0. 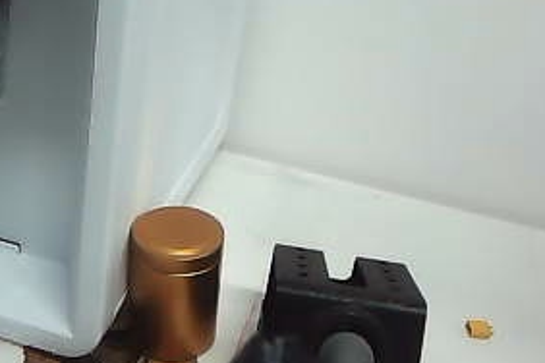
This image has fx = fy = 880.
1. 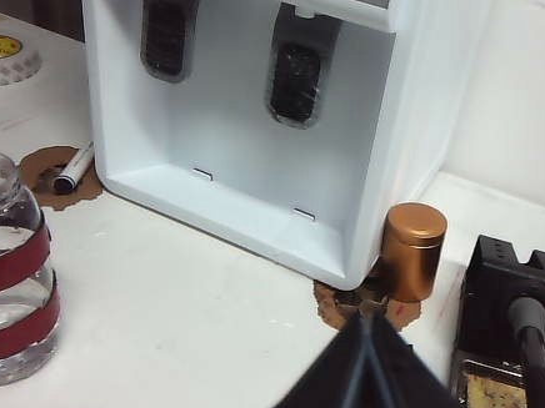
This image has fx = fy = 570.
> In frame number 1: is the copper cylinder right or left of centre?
right
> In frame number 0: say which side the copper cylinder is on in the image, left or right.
left
